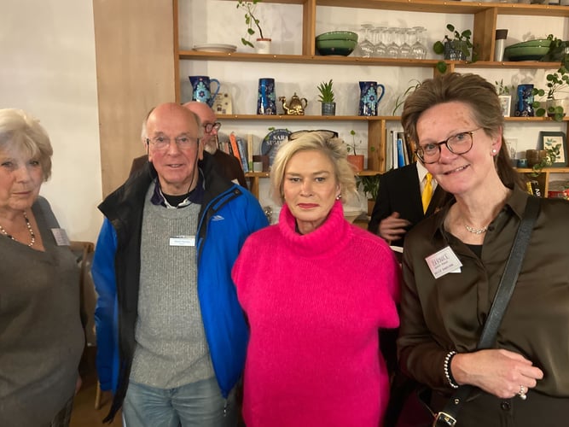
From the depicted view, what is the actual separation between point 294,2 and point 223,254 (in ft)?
9.46

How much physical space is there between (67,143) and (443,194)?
2992 millimetres

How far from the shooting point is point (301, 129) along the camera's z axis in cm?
396

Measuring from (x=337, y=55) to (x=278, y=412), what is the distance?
294 centimetres

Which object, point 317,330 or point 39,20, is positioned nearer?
point 317,330

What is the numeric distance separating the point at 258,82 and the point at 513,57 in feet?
7.13

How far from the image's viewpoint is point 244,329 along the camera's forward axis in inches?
66.9

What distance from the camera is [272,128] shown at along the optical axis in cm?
391

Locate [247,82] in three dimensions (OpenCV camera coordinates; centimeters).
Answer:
(-30, -108, 390)

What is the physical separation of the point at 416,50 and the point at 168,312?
3.22 metres

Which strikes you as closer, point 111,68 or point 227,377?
point 227,377

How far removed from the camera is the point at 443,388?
52.8 inches

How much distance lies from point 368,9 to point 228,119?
152cm

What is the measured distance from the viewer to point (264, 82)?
3731 millimetres

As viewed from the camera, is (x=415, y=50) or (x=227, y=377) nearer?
(x=227, y=377)

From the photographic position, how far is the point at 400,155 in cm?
390

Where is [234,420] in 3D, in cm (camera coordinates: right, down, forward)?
(-19, 76, 174)

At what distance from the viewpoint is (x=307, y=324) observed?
4.73ft

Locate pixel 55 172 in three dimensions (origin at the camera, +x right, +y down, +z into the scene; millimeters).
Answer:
(-1763, -319, 3626)

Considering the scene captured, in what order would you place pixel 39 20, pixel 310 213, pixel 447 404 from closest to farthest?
pixel 447 404, pixel 310 213, pixel 39 20

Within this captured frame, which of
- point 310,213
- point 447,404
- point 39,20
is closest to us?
point 447,404

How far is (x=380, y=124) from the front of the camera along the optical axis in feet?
12.8

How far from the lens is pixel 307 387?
4.81 ft
